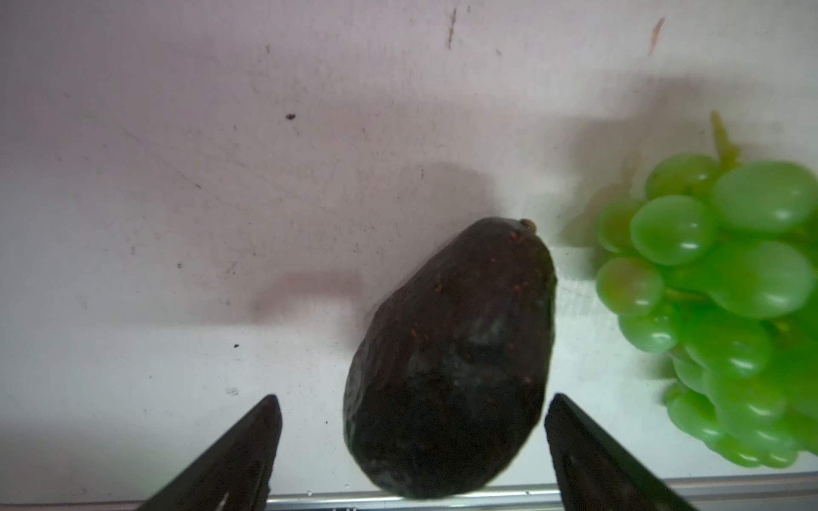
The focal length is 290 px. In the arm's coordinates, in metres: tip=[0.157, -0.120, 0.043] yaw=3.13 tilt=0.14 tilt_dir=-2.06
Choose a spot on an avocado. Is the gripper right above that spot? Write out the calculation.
Avocado: pixel (444, 394)
Where the gripper would land: (408, 416)
Offset right in the image ≈ 0.009 m
Offset up in the image ≈ 0.020 m
Image right, in the arm's axes = (cos(yaw), sin(yaw)) = (cos(3.13), sin(3.13)) = (-1.000, 0.012)
Image up, in the arm's axes = (-sin(yaw), cos(yaw)) = (-0.012, -1.000)
Move = offset right × image right + offset up × image up = 0.009 × (-1.000, 0.012) + 0.020 × (-0.012, -1.000) = (-0.009, -0.020) m
Goal = tip + move = (0.157, -0.120) + (-0.009, -0.020) = (0.148, -0.140) m
Length of the move = √((-0.009)² + (-0.020)²) = 0.022 m
Lined up (within 0.02 m)? 0.022 ≥ 0.02, so no
